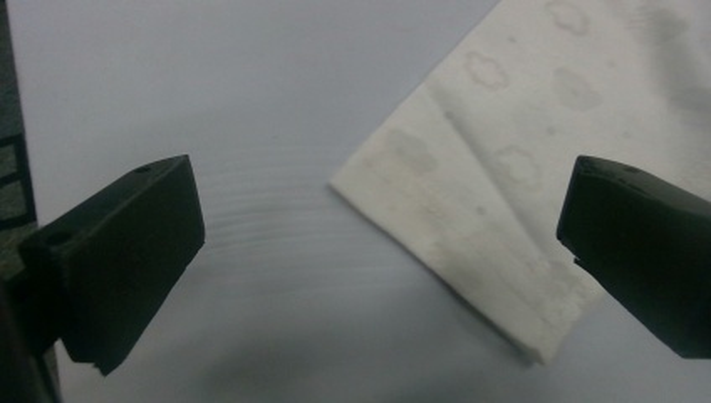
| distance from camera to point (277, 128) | 0.125 m |
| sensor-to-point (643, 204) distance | 0.067 m |
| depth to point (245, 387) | 0.108 m |
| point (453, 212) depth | 0.121 m |
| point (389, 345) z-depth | 0.112 m |
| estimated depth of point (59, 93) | 0.123 m |
